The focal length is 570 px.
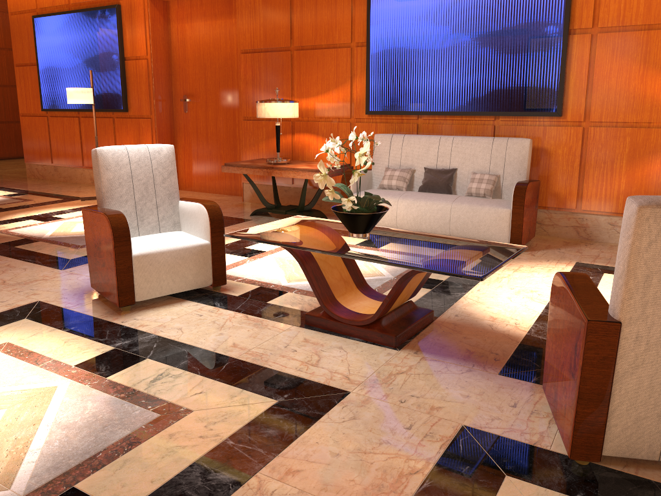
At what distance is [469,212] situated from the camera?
5058 millimetres

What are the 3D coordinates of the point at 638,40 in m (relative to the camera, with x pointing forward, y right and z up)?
(4.81, 2.59, 1.55)

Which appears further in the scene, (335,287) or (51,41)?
(51,41)

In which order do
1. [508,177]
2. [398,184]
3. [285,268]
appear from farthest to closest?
1. [398,184]
2. [508,177]
3. [285,268]

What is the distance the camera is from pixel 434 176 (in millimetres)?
5530

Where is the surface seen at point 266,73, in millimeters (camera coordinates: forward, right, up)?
(6828, -759, 1811)

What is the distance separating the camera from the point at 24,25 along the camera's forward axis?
358 inches

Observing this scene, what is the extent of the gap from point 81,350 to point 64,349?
3.7 inches

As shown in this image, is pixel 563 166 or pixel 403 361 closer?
pixel 403 361

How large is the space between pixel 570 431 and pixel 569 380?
17 centimetres

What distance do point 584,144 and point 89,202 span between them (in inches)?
230

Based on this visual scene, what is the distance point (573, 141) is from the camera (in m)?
5.21

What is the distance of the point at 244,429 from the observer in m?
2.21

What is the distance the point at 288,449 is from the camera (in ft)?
6.85

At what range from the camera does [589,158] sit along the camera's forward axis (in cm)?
516

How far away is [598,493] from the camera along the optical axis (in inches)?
72.9

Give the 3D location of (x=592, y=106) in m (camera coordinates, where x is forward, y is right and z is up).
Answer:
(5.07, 2.33, 1.05)

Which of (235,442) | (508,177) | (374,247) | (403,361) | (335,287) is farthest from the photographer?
(508,177)

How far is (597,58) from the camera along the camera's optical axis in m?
4.99

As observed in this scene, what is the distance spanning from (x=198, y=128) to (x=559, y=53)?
16.1 ft

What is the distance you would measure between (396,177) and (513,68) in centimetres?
148

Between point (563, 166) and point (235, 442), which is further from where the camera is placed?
point (563, 166)

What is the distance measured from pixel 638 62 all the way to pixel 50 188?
7.85 m
